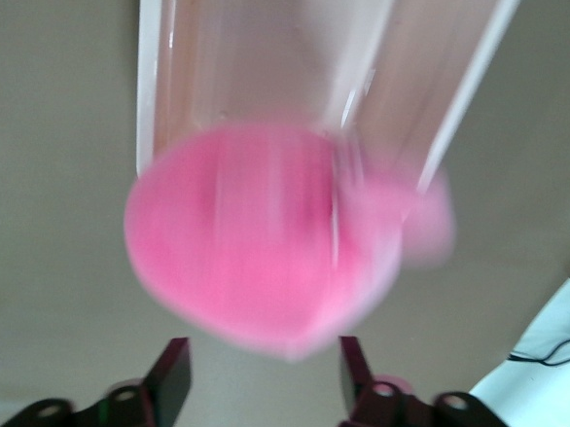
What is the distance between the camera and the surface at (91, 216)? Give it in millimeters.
470 mm.
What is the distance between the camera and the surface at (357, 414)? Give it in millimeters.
99 mm.
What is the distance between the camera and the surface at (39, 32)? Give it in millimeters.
356 mm.
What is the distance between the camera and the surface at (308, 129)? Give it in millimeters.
430 mm.
